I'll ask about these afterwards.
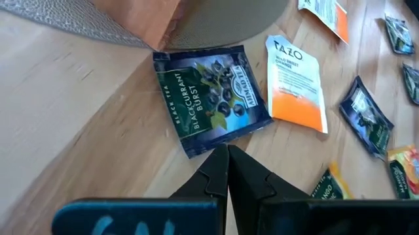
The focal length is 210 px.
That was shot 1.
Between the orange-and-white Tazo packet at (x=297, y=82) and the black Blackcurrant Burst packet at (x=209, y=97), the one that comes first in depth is the black Blackcurrant Burst packet.
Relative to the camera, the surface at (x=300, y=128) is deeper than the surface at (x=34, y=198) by 9 centimetres.
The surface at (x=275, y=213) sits 5 centimetres from the camera.
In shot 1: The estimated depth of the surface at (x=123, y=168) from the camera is 11 centimetres.
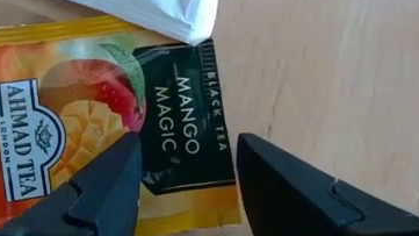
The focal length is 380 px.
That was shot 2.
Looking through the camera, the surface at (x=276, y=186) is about 8 centimetres away.
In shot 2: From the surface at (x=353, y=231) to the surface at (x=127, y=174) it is 4 centimetres.
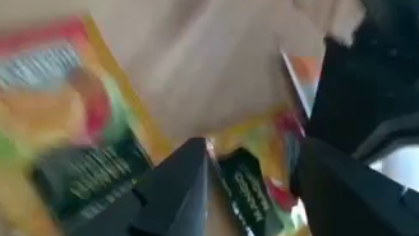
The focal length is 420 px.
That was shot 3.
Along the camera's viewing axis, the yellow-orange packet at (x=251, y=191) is 20 centimetres out.
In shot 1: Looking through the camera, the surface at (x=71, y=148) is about 10 centimetres away.
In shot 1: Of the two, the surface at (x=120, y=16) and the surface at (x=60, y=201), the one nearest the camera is the surface at (x=60, y=201).
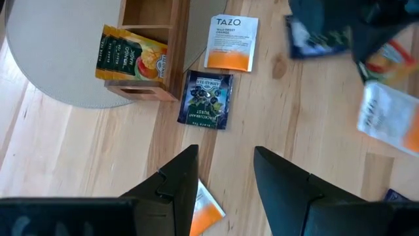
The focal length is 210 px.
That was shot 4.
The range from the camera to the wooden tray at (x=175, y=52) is 28 centimetres.
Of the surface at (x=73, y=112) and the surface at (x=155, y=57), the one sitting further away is the surface at (x=73, y=112).
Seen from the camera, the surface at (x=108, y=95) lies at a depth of 31 centimetres.
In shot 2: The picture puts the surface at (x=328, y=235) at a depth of 7 centimetres.
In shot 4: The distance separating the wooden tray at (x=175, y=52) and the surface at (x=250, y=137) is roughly 15 centimetres.
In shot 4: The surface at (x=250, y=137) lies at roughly 28 centimetres from the camera.
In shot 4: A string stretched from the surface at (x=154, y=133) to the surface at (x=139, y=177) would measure 6 centimetres.
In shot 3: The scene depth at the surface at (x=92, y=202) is 15 centimetres.
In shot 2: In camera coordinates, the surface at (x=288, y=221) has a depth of 8 centimetres.
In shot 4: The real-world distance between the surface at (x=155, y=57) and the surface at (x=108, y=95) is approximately 10 centimetres.
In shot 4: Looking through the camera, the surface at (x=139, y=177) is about 29 centimetres away.
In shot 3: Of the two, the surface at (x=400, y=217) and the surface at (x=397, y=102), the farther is the surface at (x=397, y=102).
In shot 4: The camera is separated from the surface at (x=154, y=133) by 30 centimetres.
